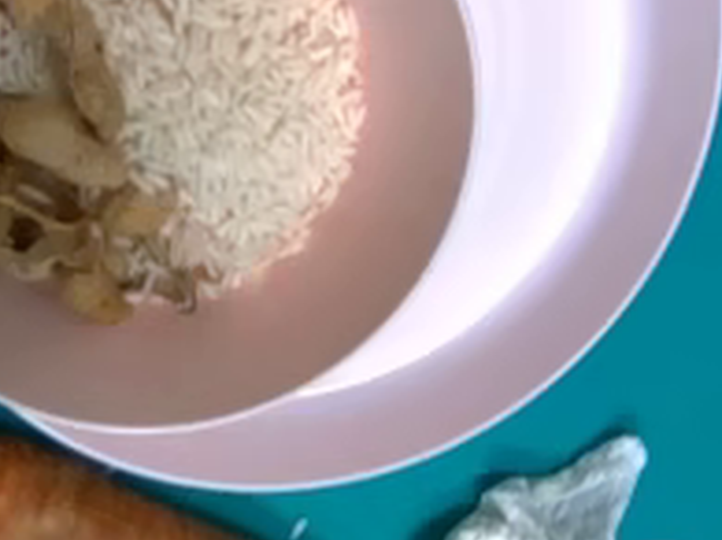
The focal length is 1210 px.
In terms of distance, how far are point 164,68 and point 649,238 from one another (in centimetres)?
12.2

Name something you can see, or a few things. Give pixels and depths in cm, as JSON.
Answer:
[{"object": "bowl", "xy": [405, 282], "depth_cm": 24.3}]

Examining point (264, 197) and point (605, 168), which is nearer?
point (264, 197)

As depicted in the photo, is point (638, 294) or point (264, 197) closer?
point (264, 197)

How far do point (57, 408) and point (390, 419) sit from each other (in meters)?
0.09

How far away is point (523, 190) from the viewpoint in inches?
11.74

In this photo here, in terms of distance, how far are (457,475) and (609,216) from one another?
7.7cm

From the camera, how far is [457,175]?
0.24 metres

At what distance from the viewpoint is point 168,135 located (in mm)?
239

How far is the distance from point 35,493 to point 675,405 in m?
0.17

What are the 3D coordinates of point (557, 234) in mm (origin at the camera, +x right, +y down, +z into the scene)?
(44, -9, 302)

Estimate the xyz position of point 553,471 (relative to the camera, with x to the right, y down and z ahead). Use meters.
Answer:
(0.046, 0.051, 0.332)

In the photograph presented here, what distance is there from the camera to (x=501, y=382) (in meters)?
0.30

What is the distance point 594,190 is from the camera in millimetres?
300

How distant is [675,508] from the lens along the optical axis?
13.76 inches

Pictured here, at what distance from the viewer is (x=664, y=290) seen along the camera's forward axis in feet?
1.07

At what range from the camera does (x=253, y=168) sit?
251 mm
